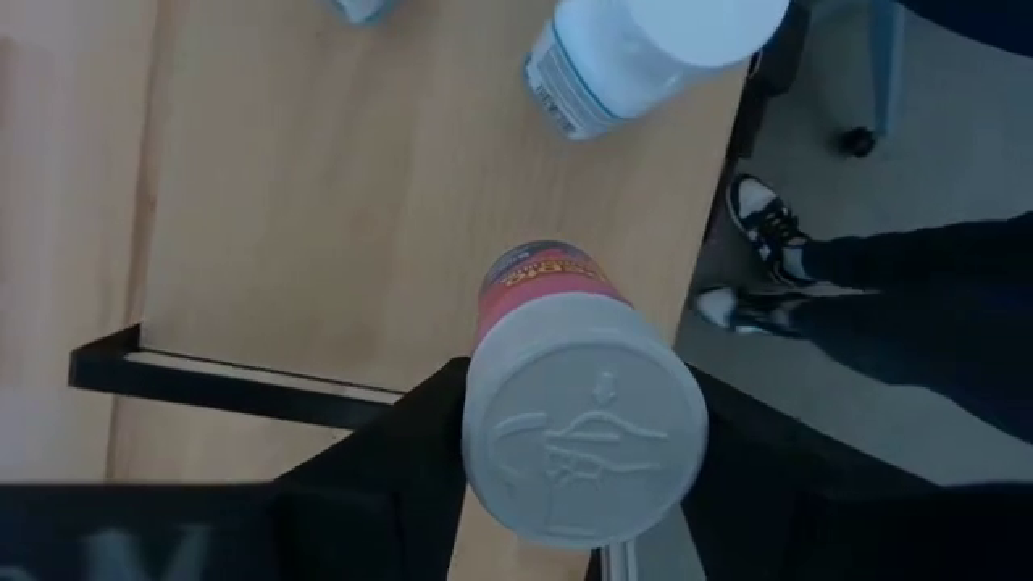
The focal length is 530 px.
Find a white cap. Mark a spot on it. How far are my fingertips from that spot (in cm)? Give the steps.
Where the fingertips would meet: at (568, 387), depth ≈ 11.0 cm
White cap: at (586, 409), depth ≈ 7.9 cm
Ahead = object depth - fingertip depth = 7.9 - 11.0 = -3.1 cm
Right of the fingertips ≈ 0.0 cm
Down from the fingertips ≈ -0.2 cm
Distance = √(ahead² + right² + down²) = √((-3.1)² + 0.0² + (-0.2)²) = 3.1 cm
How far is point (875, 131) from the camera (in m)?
1.130
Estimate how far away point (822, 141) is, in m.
1.157
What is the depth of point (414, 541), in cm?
6.6
